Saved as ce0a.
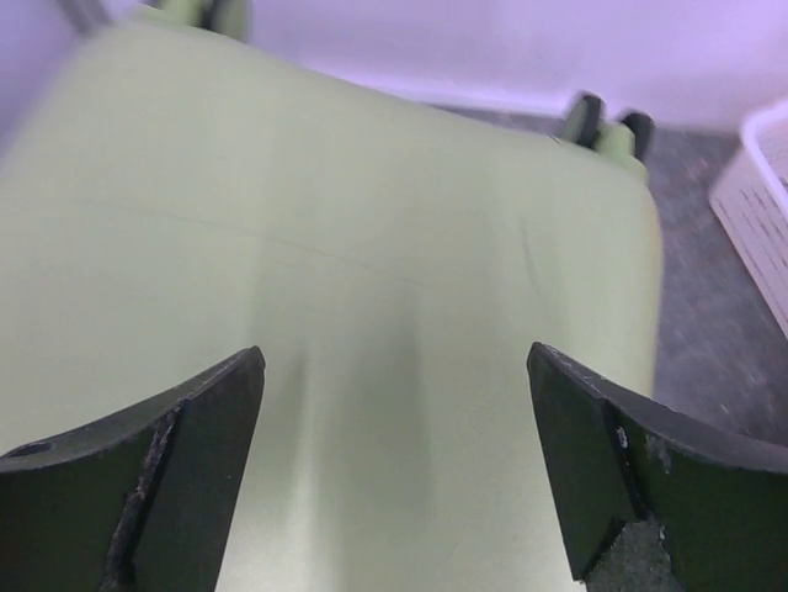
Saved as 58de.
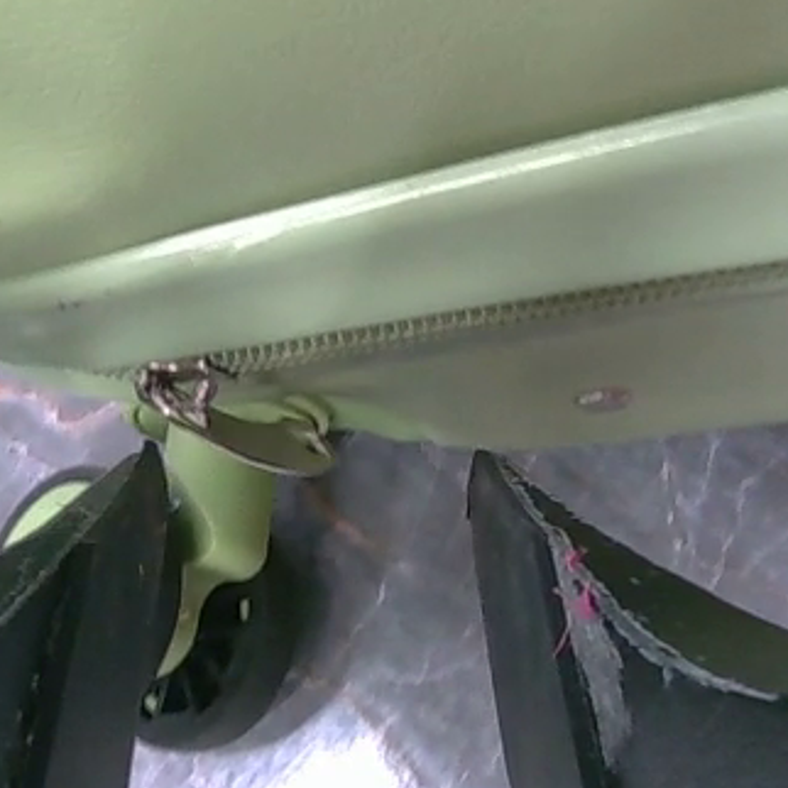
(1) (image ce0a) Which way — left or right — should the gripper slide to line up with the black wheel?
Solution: right
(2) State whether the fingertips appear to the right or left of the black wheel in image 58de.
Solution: right
